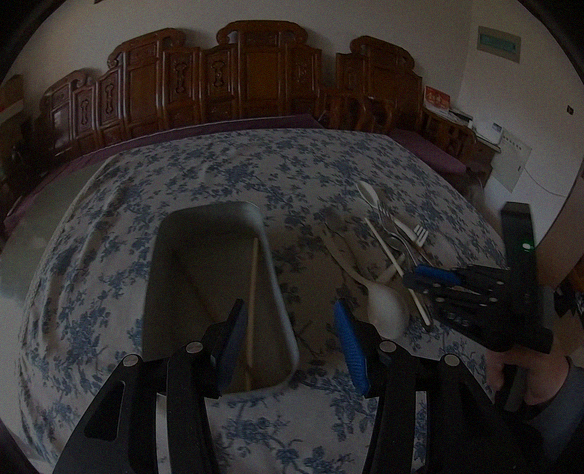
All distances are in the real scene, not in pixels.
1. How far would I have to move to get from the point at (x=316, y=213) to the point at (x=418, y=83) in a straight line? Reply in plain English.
I'd say 164.8 cm.
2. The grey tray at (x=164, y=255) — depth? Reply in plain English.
About 22.8 cm from the camera.
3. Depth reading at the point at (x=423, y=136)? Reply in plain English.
Approximately 127.6 cm.
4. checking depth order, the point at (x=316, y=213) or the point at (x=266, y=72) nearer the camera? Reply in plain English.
The point at (x=316, y=213), it seems.
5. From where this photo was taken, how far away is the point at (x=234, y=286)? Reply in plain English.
About 24.3 cm.
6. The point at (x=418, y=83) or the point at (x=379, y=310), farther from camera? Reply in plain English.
The point at (x=418, y=83), by depth.
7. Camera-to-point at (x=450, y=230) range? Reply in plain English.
Close to 35.1 cm.
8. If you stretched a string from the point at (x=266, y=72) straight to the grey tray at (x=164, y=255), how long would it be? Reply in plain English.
Approximately 124.6 cm.
